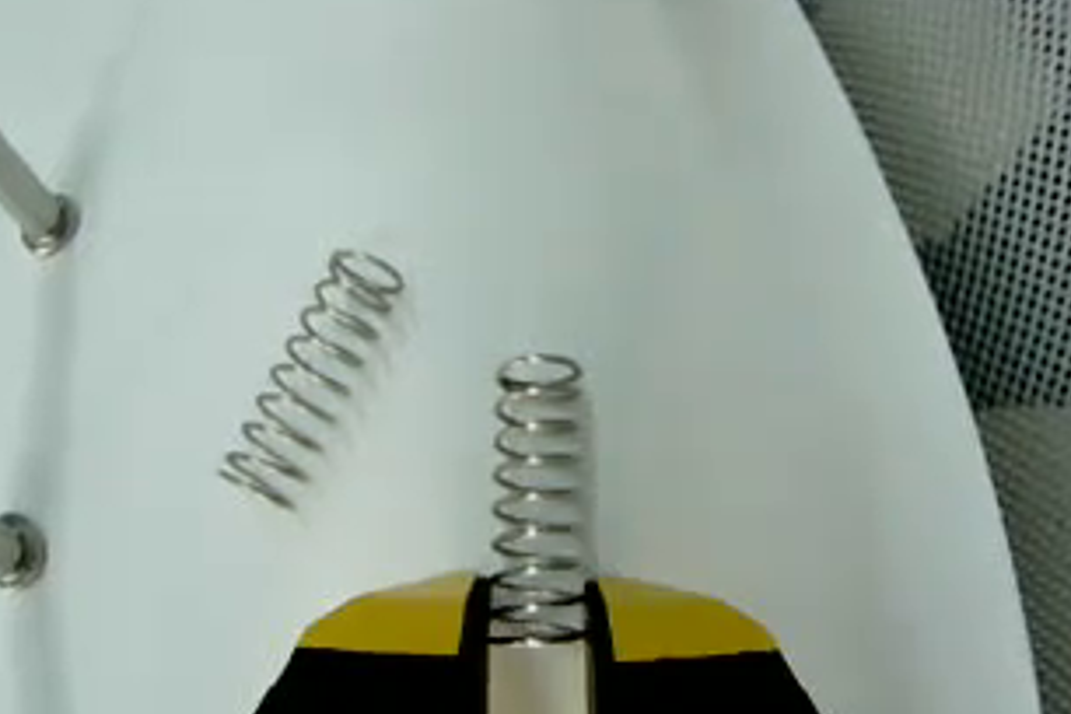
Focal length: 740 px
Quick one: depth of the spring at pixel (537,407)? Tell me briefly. The spring at pixel (537,407) sits about 138 millimetres away.
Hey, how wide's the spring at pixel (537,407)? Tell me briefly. Best guess: 17 millimetres.
